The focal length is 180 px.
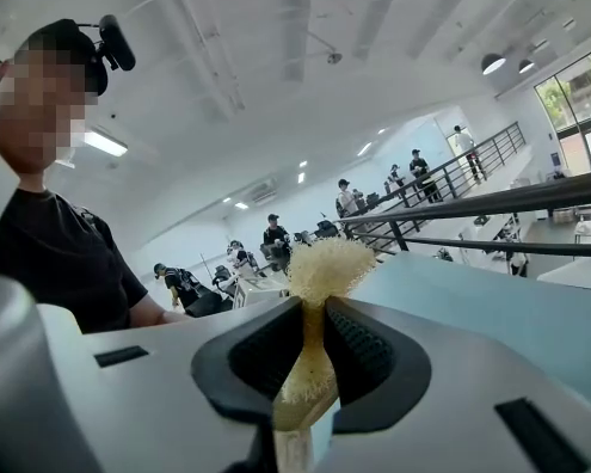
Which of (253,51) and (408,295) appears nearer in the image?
(408,295)

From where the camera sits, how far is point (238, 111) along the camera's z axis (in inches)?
101.91

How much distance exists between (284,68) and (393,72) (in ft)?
8.060

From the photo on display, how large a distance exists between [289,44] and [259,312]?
123.79 inches

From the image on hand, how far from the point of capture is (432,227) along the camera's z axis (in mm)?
2823

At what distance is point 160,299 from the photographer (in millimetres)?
3052

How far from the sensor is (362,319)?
79 mm

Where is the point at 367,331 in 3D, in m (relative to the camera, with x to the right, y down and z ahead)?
(0.030, 0.043, 0.072)

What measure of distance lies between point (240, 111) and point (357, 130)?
2163 millimetres

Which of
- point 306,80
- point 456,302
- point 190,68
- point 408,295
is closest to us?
point 456,302

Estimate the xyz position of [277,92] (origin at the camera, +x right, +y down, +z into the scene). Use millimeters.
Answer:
(-376, -2535, 2581)

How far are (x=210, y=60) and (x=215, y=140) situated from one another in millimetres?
1394

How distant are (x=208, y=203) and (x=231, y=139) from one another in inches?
45.48

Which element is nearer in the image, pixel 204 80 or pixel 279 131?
pixel 204 80

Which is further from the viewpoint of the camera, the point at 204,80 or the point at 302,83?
the point at 302,83

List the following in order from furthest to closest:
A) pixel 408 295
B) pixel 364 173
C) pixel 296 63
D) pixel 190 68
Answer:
pixel 364 173
pixel 296 63
pixel 190 68
pixel 408 295

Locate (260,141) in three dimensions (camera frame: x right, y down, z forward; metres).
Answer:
(-0.615, -1.587, 2.755)

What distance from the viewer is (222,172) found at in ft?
9.136

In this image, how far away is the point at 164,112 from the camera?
1.924 metres

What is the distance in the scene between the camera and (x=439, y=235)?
2.656m

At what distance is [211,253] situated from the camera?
17.454ft

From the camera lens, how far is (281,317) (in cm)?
9.3
